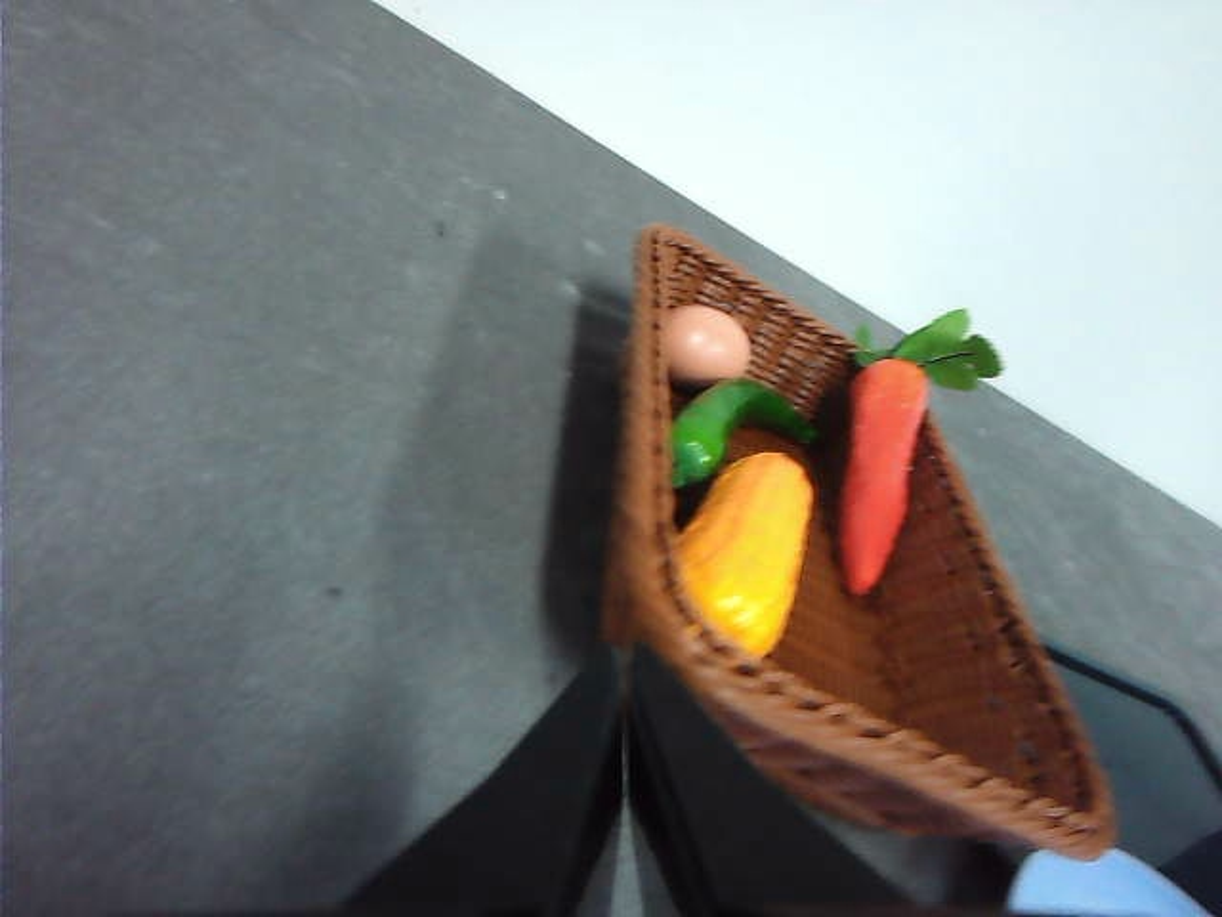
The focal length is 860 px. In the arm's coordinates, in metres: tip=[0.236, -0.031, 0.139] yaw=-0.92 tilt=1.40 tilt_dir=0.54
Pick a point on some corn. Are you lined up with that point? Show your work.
Corn: pixel (751, 551)
Where the gripper would land if lowered vertically: below the picture
Offset right in the picture ≈ 0.084 m
Offset up in the picture ≈ 0.143 m
Picture right, in the arm's axes = (cos(yaw), sin(yaw)) = (cos(-0.92), sin(-0.92)) = (0.606, -0.796)
Picture up, in the arm's axes = (-sin(yaw), cos(yaw)) = (0.796, 0.606)
Move = offset right × picture right + offset up × picture up = 0.084 × (0.606, -0.796) + 0.143 × (0.796, 0.606) = (0.165, 0.020) m
New position = tip + move = (0.236, -0.031) + (0.165, 0.020) = (0.401, -0.011) m
Length of the move = √(0.165² + 0.020²) = 0.166 m
Lined up (within 0.02 m)? 0.166 ≥ 0.02, so no
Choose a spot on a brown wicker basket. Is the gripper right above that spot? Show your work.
Brown wicker basket: pixel (871, 768)
Where the gripper would land if lowered vertically: below the picture
Offset right in the picture ≈ 0.119 m
Offset up in the picture ≈ 0.074 m
Picture right, in the arm's axes = (cos(yaw), sin(yaw)) = (cos(-0.92), sin(-0.92)) = (0.606, -0.796)
Picture up, in the arm's axes = (-sin(yaw), cos(yaw)) = (0.796, 0.606)
Move = offset right × picture right + offset up × picture up = 0.119 × (0.606, -0.796) + 0.074 × (0.796, 0.606) = (0.131, -0.050) m
New position = tip + move = (0.236, -0.031) + (0.131, -0.050) = (0.367, -0.081) m
Length of the move = √(0.131² + (-0.050)²) = 0.140 m
Lined up (within 0.02 m)? 0.140 ≥ 0.02, so no
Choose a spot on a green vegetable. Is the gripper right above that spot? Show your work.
Green vegetable: pixel (718, 423)
Where the gripper would land if lowered vertically: below the picture
Offset right in the picture ≈ 0.087 m
Offset up in the picture ≈ 0.243 m
Picture right, in the arm's axes = (cos(yaw), sin(yaw)) = (cos(-0.92), sin(-0.92)) = (0.606, -0.796)
Picture up, in the arm's axes = (-sin(yaw), cos(yaw)) = (0.796, 0.606)
Move = offset right × picture right + offset up × picture up = 0.087 × (0.606, -0.796) + 0.243 × (0.796, 0.606) = (0.246, 0.078) m
New position = tip + move = (0.236, -0.031) + (0.246, 0.078) = (0.482, 0.047) m
Length of the move = √(0.246² + 0.078²) = 0.258 m
Lined up (within 0.02 m)? 0.258 ≥ 0.02, so no
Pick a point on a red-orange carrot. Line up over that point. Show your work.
Red-orange carrot: pixel (879, 467)
Where the gripper would land if lowered vertically: below the picture
Offset right in the picture ≈ 0.181 m
Offset up in the picture ≈ 0.274 m
Picture right, in the arm's axes = (cos(yaw), sin(yaw)) = (cos(-0.92), sin(-0.92)) = (0.606, -0.796)
Picture up, in the arm's axes = (-sin(yaw), cos(yaw)) = (0.796, 0.606)
Move = offset right × picture right + offset up × picture up = 0.181 × (0.606, -0.796) + 0.274 × (0.796, 0.606) = (0.328, 0.022) m
New position = tip + move = (0.236, -0.031) + (0.328, 0.022) = (0.564, -0.009) m
Length of the move = √(0.328² + 0.022²) = 0.329 m
Lined up before moving (within 0.02 m)? 0.329 ≥ 0.02, so no
